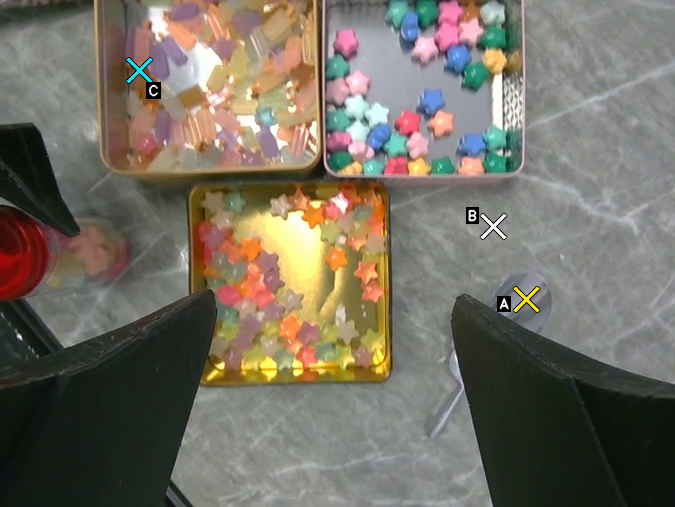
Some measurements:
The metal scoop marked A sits 40 cm from the camera.
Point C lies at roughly 38 cm from the camera.
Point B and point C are 36 cm apart.
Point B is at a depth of 40 cm.
